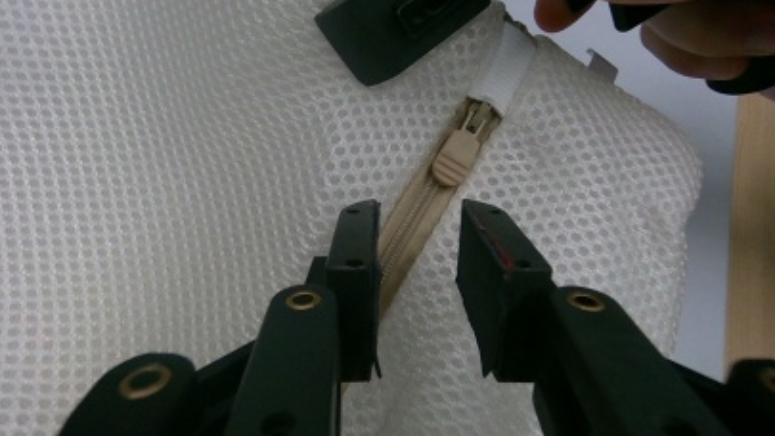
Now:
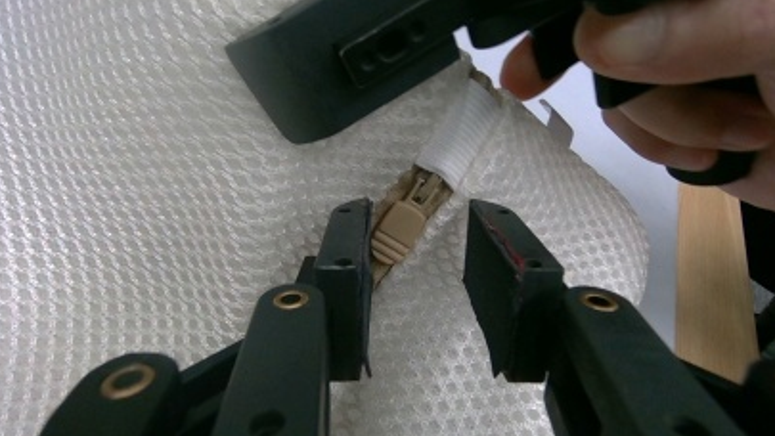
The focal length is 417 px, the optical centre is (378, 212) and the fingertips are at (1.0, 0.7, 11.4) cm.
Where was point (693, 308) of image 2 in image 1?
[753, 239]
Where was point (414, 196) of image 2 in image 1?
[467, 125]
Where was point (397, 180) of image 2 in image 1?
[453, 112]
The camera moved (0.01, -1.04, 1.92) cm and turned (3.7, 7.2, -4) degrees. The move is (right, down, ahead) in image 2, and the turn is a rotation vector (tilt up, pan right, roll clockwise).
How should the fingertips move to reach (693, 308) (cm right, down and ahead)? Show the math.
Match in image 1: (753, 239)
Lens distortion: small
Without the rotation = (753, 239) rotated by (-3.7, -7.2, 4) degrees = (667, 284)
Shift in x = 667 - 693 = -26 px
Pixels from centre = 667 - 378 = 289 px
Depth = (focal length × move right - pixels from centre × move ahead) / shift = (417 × 0.01 - 289 × 1.92) / (-26) = (4.17 - 554.88) / (-26) = -550.71 / (-26) = 21.2 cm
Right of the camera ≈ 16.2 cm
Down from the camera ≈ 5.0 cm
Offset = (right, down, depth) - fingertips = (16.2, 5.0, 21.2) - (1.0, 0.7, 11.4) = (15.2, 4.3, 9.8) cm
Between the fingers? no
